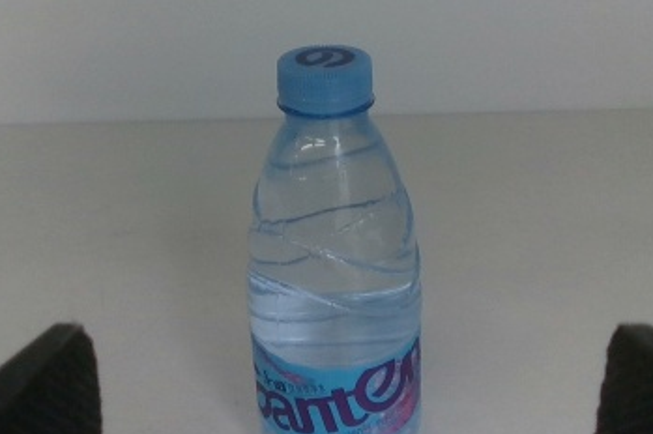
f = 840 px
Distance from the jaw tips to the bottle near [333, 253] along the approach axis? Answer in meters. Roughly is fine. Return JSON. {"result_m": 0.14}
